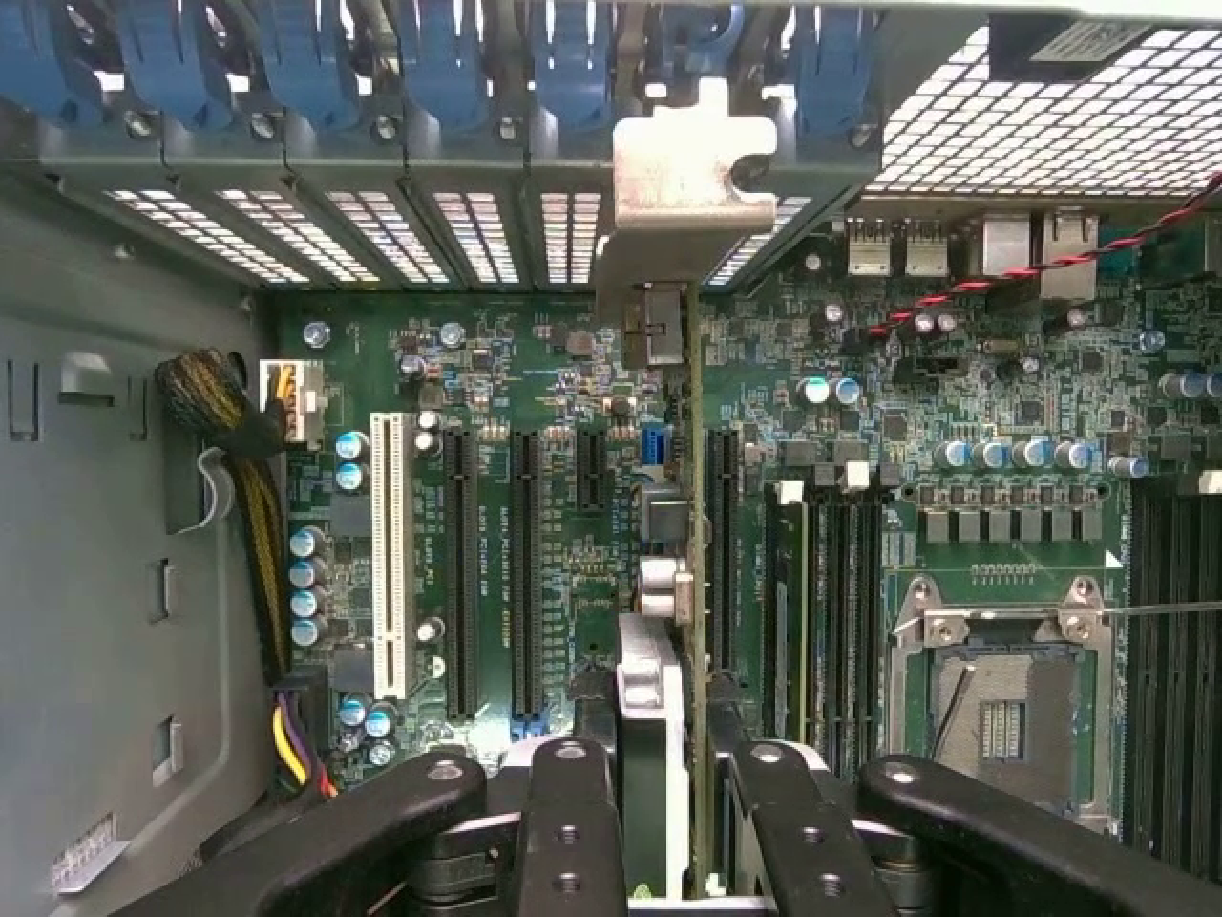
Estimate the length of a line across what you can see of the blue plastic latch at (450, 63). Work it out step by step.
True size ≈ 1.2 cm
Edge pixels: (403, 71), (482, 59)
Apparent size = sqrt((482 - 403)^2 + (71 - 59)^2) = 80 px
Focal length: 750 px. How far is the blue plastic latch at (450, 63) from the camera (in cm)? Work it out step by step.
Distance = focal length * true size / apparent size = 750 * 1.2 / 80 = 11.2 cm
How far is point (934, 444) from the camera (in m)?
0.25
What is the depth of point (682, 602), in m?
0.14
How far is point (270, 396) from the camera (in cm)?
20.3
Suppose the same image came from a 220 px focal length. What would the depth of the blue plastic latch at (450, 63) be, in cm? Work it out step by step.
Distance = focal length * true size / apparent size = 220 * 1.2 / 80 = 3.3 cm
